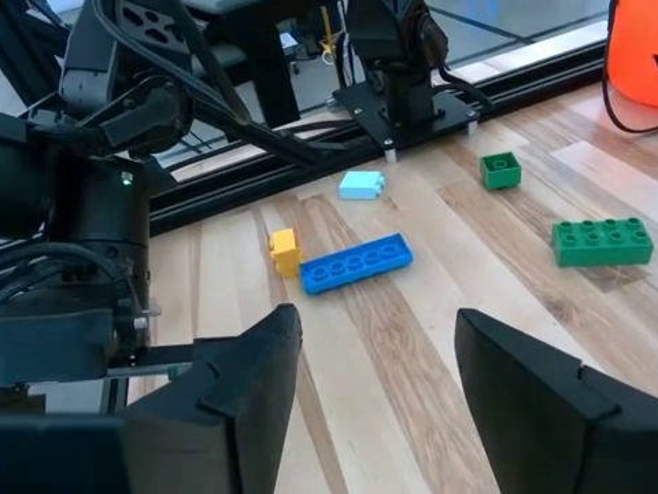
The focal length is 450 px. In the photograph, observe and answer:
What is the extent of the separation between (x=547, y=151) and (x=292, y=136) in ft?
0.91

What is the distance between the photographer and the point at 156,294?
0.44 metres

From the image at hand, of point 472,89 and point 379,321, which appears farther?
point 472,89

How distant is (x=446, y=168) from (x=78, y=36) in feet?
1.19

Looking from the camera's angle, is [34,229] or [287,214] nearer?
[34,229]

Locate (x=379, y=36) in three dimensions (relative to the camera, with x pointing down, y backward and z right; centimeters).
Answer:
(-21.7, -45.8, 5.2)

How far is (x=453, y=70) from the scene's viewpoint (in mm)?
689

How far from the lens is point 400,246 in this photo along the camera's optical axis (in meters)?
0.40

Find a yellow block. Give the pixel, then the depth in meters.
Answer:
(284,250), 0.394 meters

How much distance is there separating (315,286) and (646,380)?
23.9 centimetres

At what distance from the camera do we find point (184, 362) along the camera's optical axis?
0.26 meters

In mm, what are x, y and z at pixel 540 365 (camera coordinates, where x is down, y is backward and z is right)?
(20, -73, 35)

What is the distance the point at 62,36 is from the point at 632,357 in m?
0.50

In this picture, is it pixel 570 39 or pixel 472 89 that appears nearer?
pixel 472 89

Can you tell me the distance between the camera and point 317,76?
330.1cm

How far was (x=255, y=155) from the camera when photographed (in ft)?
1.83

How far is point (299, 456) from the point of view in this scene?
0.922 ft

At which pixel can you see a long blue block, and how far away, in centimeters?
(357, 264), 38.6 centimeters

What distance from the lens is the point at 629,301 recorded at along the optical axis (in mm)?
313
